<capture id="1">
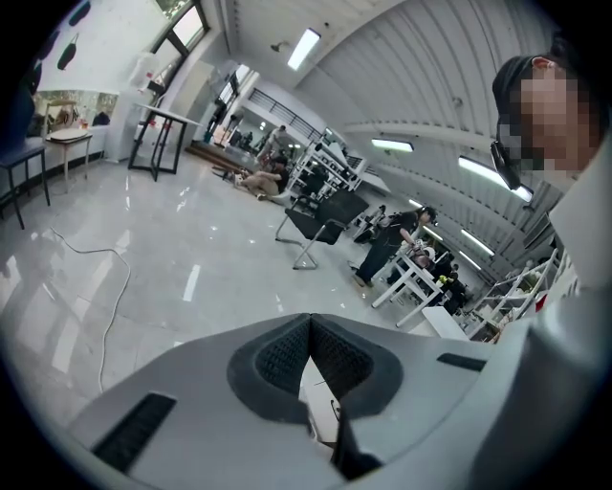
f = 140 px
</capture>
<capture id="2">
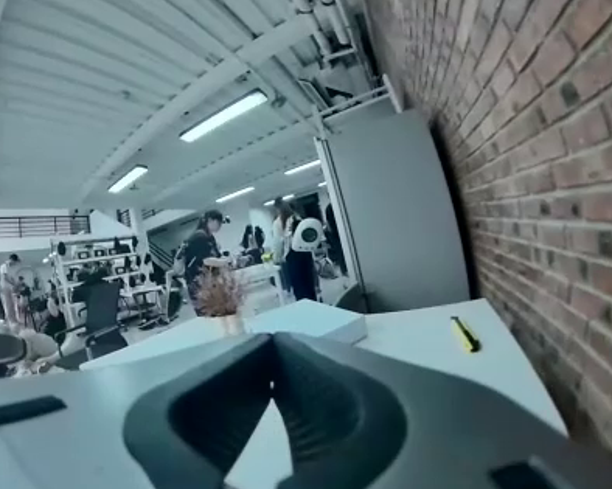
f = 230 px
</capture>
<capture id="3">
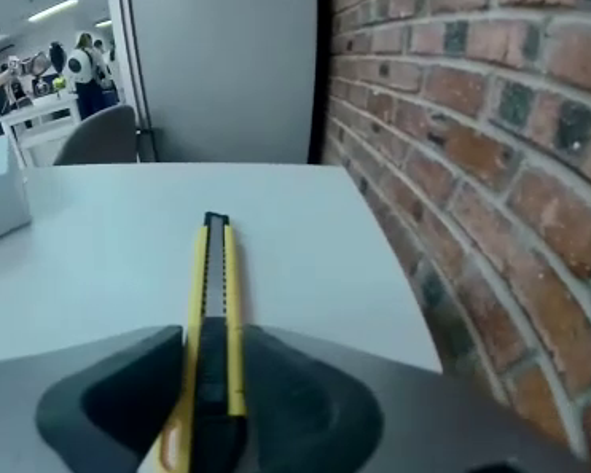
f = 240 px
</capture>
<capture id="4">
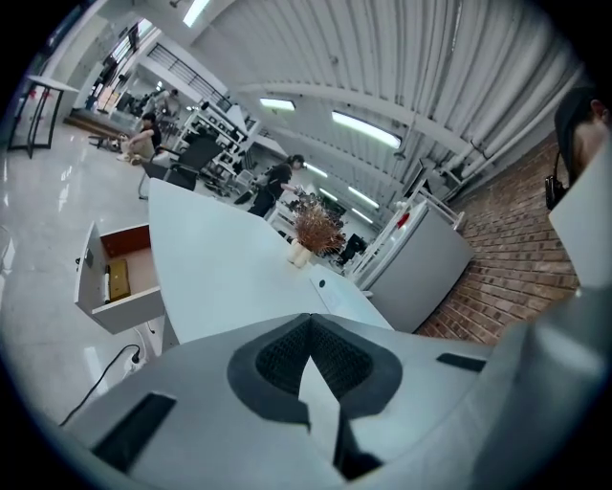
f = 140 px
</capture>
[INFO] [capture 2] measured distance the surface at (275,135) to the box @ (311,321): 4.02 m.
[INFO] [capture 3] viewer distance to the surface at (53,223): 0.16 m.
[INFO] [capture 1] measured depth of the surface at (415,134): 2.01 m.
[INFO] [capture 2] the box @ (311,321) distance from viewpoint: 0.68 m.
